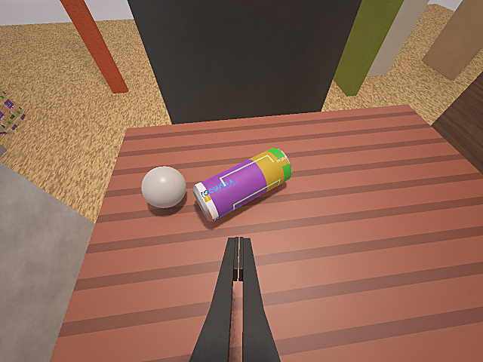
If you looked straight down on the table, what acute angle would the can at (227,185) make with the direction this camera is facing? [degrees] 59
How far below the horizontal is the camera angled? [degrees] 54
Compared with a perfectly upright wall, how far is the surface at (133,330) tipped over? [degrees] 90
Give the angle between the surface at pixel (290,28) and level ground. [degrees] 90
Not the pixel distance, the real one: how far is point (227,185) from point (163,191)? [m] 0.08
